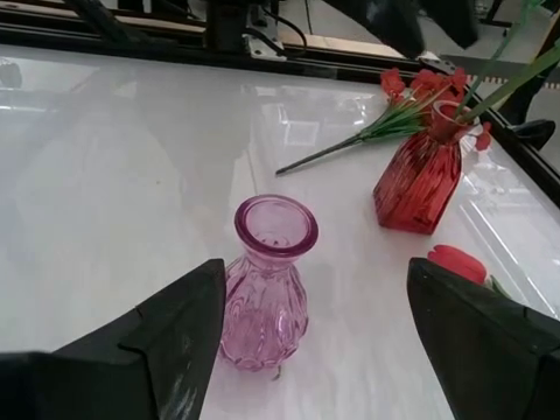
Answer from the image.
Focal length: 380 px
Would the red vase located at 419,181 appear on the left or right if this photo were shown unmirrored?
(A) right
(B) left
A
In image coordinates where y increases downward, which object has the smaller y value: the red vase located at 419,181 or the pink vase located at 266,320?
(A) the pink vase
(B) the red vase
B
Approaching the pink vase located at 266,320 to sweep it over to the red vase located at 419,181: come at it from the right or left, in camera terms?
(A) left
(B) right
A
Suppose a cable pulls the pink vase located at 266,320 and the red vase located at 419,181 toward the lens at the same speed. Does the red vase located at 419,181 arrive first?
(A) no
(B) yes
A
